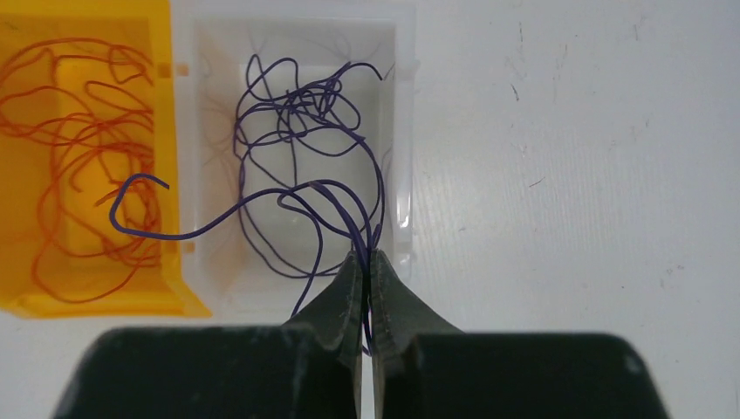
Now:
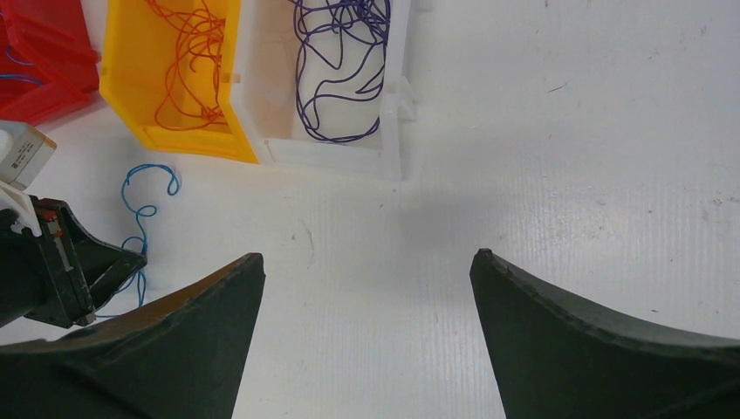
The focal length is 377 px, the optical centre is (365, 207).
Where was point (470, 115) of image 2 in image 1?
[449, 224]
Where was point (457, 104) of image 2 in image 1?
[434, 213]
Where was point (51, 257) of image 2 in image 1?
moved
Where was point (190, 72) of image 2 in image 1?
[73, 193]
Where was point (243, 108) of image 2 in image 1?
[201, 282]
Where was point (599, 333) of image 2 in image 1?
on the gripper
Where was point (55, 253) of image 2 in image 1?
moved
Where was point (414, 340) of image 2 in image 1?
out of view
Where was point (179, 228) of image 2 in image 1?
hidden
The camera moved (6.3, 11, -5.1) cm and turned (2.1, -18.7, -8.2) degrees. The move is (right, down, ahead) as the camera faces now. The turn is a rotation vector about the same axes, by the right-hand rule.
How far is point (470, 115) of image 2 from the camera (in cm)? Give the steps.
Same point in image 1: (449, 224)
Lens distortion: small
Corrected for the turn = (449, 224) rotated by (-2.1, 18.7, 8.2) degrees = (589, 265)
Parallax in y = 265 - 115 = 150 px
Pixels from centre = 265 - 207 = 58 px
Depth = (focal length * move down - pixels from centre * move ahead) / parallax = (377 * 11 - 58 * (-5.1)) / 150 = (4147 - (-295.8)) / 150 = 4442.8 / 150 = 29.6 cm
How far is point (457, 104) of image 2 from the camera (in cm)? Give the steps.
Same point in image 1: (434, 213)
Lens distortion: small
Corrected for the turn = (434, 213) rotated by (-2.1, 18.7, 8.2) degrees = (571, 249)
Parallax in y = 249 - 104 = 145 px
Pixels from centre = 249 - 207 = 42 px
Depth = (focal length * move down - pixels from centre * move ahead) / parallax = (377 * 11 - 42 * (-5.1)) / 145 = (4147 - (-214.2)) / 145 = 4361.2 / 145 = 30.1 cm
